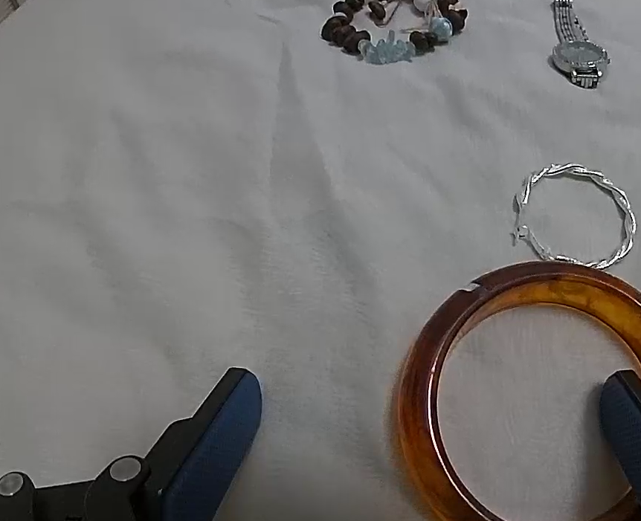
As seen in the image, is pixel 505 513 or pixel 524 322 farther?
pixel 524 322

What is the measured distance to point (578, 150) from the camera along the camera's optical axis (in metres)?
0.132

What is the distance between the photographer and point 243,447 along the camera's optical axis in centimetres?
10.3

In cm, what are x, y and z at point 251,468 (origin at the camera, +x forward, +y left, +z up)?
(10.6, 1.9, -5.1)

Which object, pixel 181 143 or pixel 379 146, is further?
pixel 181 143

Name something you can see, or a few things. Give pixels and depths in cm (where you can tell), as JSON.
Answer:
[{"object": "wristwatch", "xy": [579, 47], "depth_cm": 15.9}, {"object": "beaded bracelet", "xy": [395, 23]}, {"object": "amber bangle", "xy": [544, 412]}]

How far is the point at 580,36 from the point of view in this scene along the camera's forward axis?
0.165 metres

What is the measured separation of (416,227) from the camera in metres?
0.131

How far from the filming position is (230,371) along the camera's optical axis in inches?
4.42

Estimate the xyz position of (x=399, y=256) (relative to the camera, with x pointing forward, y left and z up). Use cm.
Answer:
(12.7, -2.2, 0.1)

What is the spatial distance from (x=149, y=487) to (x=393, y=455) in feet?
0.183

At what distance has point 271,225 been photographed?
0.143 metres

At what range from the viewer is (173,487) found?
0.074m

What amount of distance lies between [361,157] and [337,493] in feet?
0.339

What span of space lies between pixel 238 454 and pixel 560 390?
0.079 m

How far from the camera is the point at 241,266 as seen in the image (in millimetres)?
138

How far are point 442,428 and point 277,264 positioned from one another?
66mm

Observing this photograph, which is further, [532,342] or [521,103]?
[521,103]
